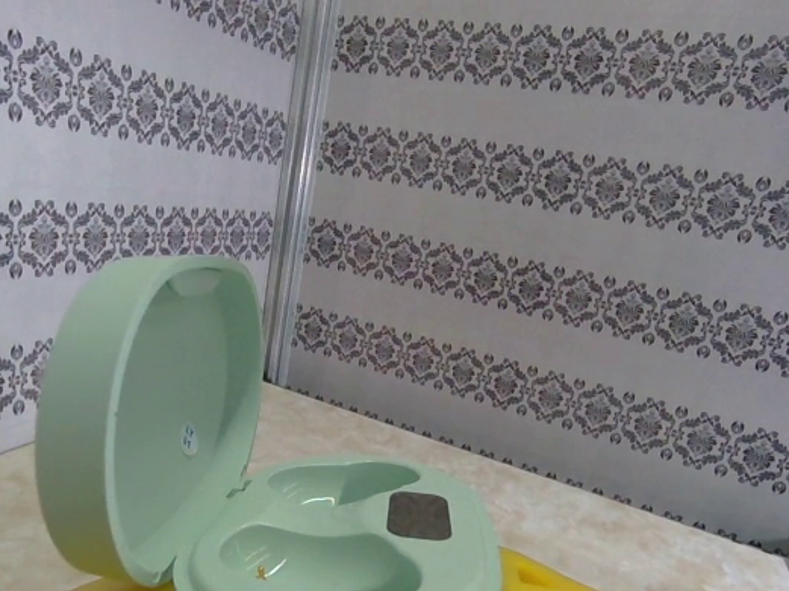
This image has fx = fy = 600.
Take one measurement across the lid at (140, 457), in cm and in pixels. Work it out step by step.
Actual size ≈ 3.8 cm
Endpoints: (122, 578), (172, 257)
Size in the image = √((172 − 122)² + (578 − 257)²) = 325 px
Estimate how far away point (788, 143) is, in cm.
61.2
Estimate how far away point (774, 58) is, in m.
0.603
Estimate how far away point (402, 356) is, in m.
0.863
